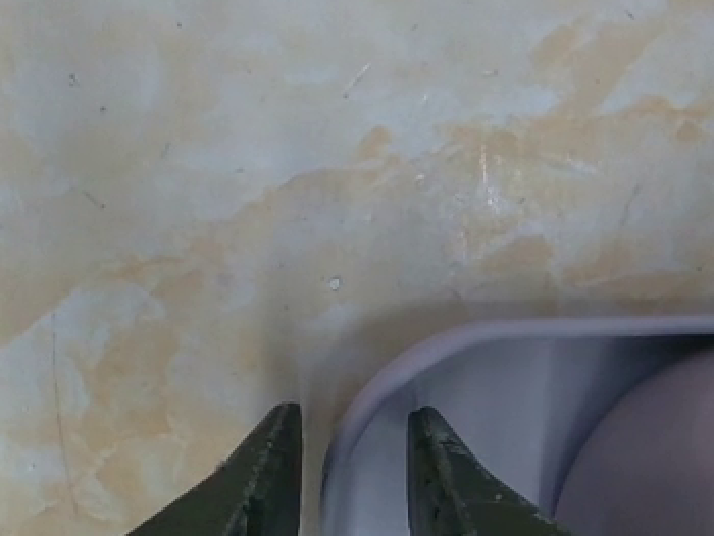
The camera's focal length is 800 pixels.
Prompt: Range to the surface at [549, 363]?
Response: Roughly 15.8 centimeters

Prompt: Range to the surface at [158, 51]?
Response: Roughly 13.4 centimeters

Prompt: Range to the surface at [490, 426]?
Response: Roughly 15.7 centimeters

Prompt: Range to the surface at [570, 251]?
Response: Roughly 15.6 centimeters

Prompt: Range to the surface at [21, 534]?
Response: Roughly 14.3 centimeters

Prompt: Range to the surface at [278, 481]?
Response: Roughly 10.6 centimeters

